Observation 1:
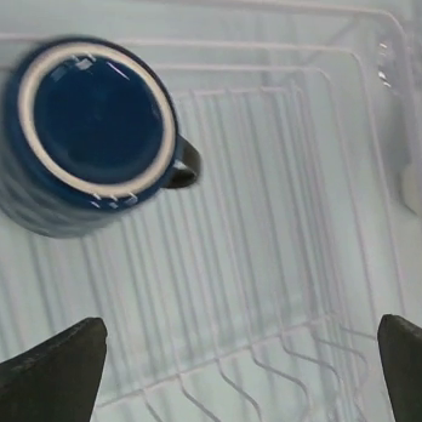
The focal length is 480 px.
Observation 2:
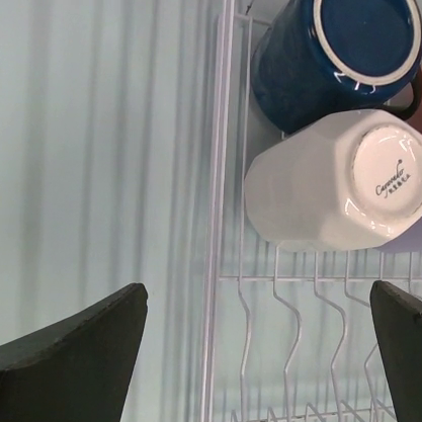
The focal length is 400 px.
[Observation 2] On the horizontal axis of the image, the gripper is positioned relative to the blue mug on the left.
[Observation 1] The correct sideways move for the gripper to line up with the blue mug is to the left.
